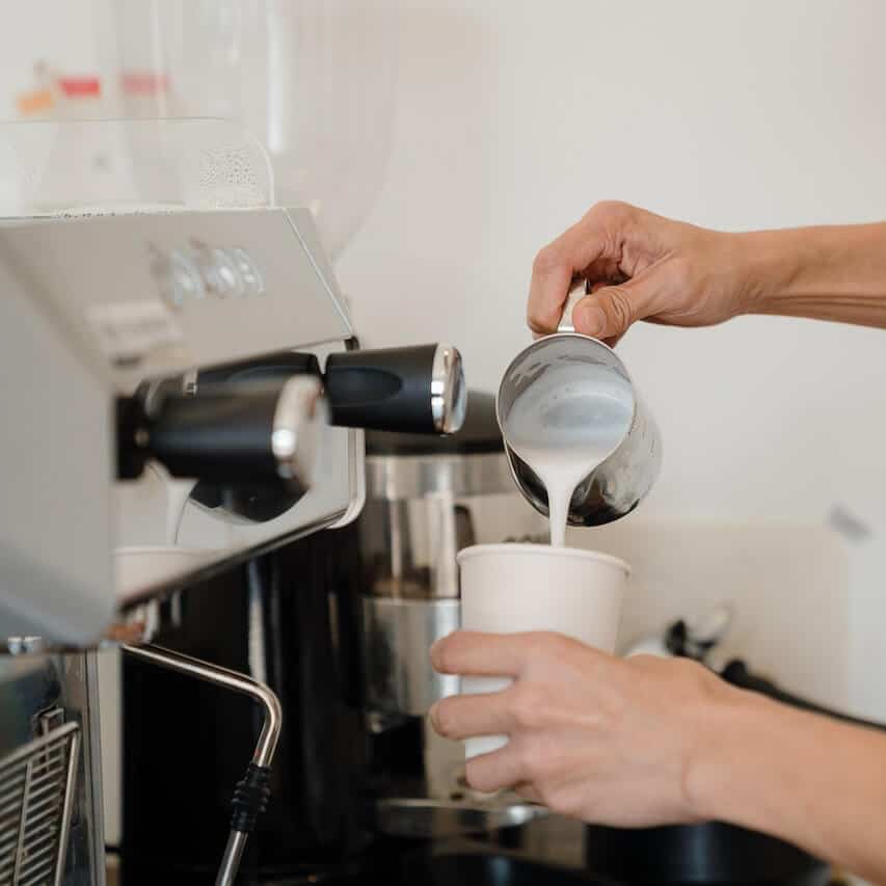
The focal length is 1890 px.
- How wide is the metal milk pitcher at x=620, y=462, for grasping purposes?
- 81 millimeters
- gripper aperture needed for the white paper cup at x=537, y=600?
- 96 millimeters
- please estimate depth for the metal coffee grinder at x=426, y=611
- 1186 millimeters
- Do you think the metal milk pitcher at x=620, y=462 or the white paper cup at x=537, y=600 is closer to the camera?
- the white paper cup
